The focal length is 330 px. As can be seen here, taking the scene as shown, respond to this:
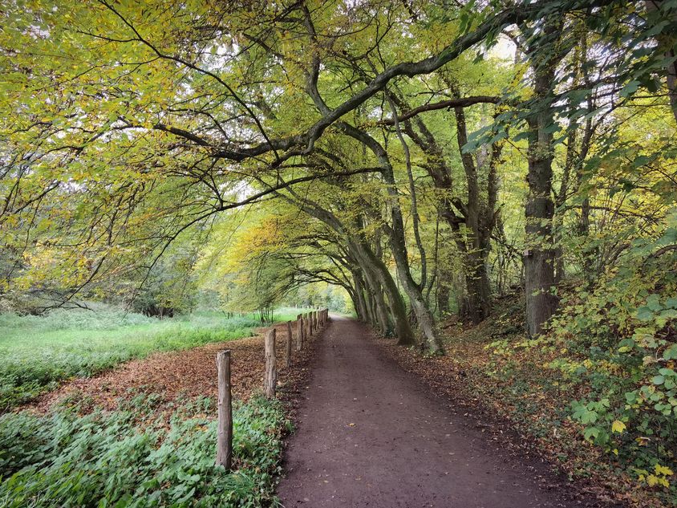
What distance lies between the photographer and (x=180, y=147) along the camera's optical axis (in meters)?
6.31

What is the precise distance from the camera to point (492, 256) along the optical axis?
1629 cm

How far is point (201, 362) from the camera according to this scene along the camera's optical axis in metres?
10.6

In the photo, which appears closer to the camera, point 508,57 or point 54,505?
point 54,505

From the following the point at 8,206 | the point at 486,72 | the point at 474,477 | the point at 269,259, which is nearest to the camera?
the point at 474,477

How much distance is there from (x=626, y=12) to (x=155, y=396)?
875 centimetres

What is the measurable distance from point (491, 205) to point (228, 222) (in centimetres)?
1017

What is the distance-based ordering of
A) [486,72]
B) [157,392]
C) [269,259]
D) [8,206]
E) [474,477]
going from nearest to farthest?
[474,477] < [8,206] < [157,392] < [486,72] < [269,259]

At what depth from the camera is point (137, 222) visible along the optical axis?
7275 mm

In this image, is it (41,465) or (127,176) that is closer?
(41,465)

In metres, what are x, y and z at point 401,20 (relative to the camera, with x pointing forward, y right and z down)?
(7.01, 1.33, -4.90)

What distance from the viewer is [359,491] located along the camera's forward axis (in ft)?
11.9

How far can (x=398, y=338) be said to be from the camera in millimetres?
13642

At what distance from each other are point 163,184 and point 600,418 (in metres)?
9.33

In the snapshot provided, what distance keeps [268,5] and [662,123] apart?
8.57m

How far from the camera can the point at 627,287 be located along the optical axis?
3.28 meters

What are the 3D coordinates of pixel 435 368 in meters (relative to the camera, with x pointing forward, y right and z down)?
(8.87, 2.58, 3.06)

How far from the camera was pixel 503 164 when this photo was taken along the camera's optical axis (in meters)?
11.3

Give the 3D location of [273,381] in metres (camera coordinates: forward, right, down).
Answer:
(6.49, -1.24, 2.47)

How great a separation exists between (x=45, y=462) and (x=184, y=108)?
572 cm

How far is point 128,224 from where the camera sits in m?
7.14

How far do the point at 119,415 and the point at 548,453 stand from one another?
6369mm

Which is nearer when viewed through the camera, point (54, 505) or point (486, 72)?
point (54, 505)
